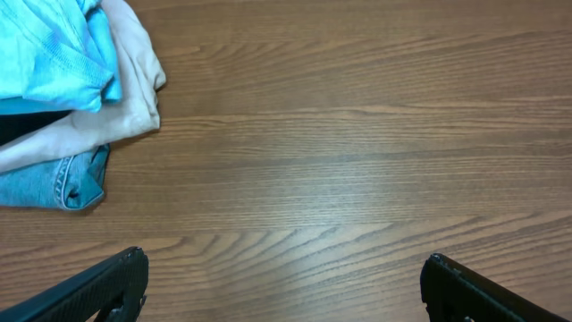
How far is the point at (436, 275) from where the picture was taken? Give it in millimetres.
Roughly 87 millimetres
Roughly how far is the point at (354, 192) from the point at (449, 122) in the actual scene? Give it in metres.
Roughly 0.173 metres
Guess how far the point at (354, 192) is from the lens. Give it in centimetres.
Roughly 36.4 centimetres
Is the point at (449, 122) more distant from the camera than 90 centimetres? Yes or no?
No
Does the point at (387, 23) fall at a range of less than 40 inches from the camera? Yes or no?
Yes
